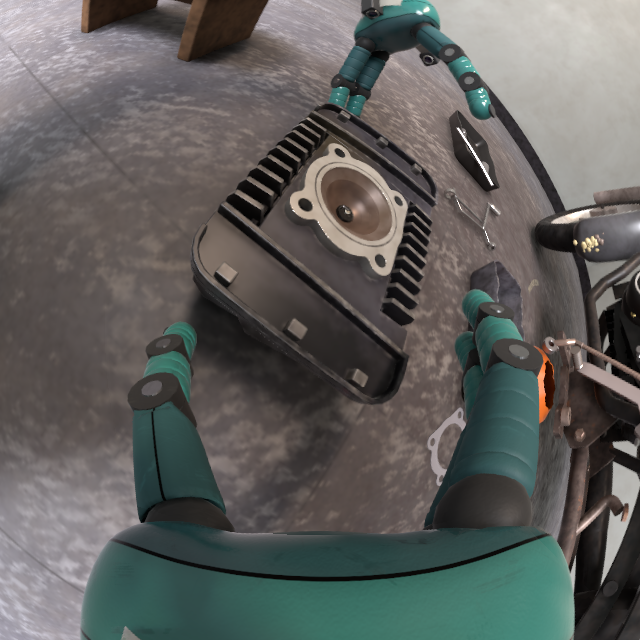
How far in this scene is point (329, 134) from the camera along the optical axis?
7.00 inches

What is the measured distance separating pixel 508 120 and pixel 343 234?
85.69 inches

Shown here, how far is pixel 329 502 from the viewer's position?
0.650 feet

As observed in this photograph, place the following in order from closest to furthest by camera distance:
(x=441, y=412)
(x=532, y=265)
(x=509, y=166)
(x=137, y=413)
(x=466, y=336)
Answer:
(x=137, y=413), (x=466, y=336), (x=441, y=412), (x=532, y=265), (x=509, y=166)

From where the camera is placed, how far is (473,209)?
0.450 meters

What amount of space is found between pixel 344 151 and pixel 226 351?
16.5cm

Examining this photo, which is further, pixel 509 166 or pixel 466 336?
pixel 509 166

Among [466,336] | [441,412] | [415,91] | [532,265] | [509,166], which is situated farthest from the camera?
[509,166]

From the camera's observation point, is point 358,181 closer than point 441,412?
Yes

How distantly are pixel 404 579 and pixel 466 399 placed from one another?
87 millimetres

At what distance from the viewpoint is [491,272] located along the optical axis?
1.089 feet

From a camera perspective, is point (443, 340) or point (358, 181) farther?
point (443, 340)

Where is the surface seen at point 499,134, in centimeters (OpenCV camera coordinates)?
(94.4, -97.5, 98.9)

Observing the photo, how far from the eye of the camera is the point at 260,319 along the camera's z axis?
118 mm

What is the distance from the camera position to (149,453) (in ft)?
0.174

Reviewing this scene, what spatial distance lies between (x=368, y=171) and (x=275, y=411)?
0.620 feet

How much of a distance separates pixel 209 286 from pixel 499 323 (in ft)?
0.384

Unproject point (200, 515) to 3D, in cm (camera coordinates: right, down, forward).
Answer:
(-2.4, 4.0, 4.2)

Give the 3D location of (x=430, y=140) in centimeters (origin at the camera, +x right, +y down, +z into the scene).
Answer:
(22.1, -35.9, 43.5)

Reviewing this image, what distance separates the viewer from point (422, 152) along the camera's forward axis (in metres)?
0.399

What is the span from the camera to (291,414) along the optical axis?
20.0 cm

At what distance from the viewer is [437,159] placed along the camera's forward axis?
42.4 cm

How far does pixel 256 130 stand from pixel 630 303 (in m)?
0.605
